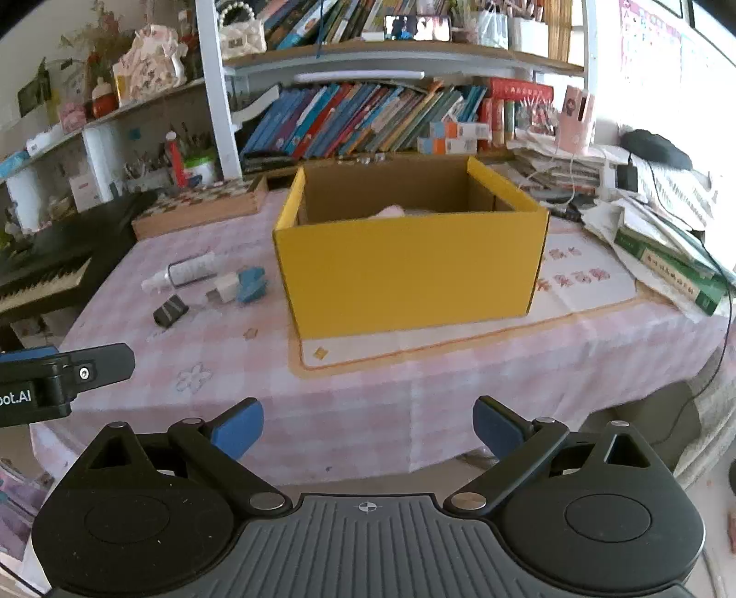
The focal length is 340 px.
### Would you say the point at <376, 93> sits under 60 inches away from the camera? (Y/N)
Y

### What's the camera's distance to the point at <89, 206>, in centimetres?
around 70.7 centimetres

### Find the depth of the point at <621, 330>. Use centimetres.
around 30.6 centimetres

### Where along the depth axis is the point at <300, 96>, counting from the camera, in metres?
around 0.674 metres

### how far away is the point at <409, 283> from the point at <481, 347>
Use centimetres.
around 9.0 centimetres

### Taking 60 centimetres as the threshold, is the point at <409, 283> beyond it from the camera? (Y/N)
N

